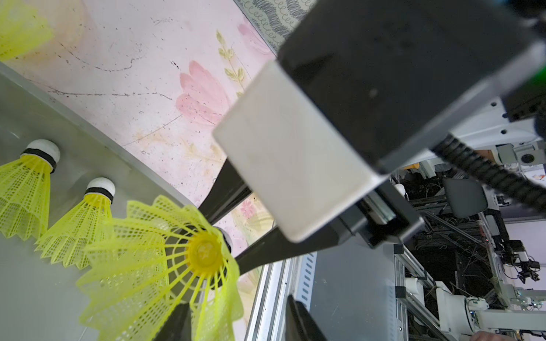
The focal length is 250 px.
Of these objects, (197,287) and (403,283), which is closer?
(197,287)

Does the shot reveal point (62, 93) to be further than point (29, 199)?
Yes

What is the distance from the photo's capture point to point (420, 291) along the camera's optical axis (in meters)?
0.928

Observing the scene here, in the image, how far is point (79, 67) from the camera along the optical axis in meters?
0.257

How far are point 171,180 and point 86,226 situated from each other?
0.132m

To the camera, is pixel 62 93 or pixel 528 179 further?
pixel 62 93

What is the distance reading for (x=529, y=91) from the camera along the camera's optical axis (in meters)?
0.158

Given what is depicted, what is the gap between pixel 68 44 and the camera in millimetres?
253

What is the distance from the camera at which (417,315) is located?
0.853 meters

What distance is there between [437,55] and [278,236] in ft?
0.321

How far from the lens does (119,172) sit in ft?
0.757

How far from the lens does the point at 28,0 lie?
9.16 inches

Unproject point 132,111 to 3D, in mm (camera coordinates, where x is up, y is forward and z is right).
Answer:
(69, 292, -178)

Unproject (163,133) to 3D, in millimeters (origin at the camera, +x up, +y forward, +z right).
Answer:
(47, 318, -149)

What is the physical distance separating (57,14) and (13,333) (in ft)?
0.990

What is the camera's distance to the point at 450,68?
0.039 metres

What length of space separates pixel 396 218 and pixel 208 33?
43.5cm

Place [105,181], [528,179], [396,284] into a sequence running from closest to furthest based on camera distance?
1. [528,179]
2. [105,181]
3. [396,284]

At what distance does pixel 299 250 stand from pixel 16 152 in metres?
0.259

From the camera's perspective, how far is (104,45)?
0.285m

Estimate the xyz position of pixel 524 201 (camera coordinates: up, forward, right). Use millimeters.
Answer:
(-11, 102, 89)

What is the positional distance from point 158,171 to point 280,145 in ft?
0.956

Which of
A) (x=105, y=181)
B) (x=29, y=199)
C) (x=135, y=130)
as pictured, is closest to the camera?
(x=29, y=199)
